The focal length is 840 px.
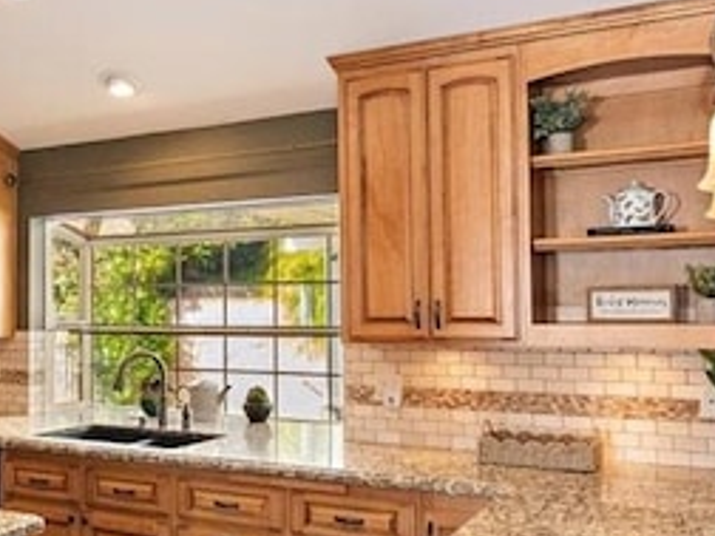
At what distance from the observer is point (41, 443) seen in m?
3.35

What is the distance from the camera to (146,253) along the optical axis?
4.38 meters

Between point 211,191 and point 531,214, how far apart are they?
1.58 m

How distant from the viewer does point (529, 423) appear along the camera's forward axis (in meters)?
3.31

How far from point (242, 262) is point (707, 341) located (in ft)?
7.01

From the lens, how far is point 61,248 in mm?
4537

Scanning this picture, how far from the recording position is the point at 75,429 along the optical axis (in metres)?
3.81

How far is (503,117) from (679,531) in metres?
1.47

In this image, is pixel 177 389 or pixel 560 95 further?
pixel 177 389

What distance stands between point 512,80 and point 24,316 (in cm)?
283

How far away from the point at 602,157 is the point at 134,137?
2.26 meters

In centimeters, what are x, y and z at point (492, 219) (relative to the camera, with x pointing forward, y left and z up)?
(306, -46, 17)

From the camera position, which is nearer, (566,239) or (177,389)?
(566,239)

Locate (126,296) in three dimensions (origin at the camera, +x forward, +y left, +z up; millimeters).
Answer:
(4401, 1252, -153)

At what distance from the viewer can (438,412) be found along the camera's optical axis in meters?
3.46

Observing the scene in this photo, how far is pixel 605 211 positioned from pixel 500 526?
4.58 feet

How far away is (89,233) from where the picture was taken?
178 inches

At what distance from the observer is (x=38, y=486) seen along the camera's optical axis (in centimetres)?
338

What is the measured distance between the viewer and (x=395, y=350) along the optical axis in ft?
11.6

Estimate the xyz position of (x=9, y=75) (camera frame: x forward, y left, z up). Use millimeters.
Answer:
(3701, 1600, 885)
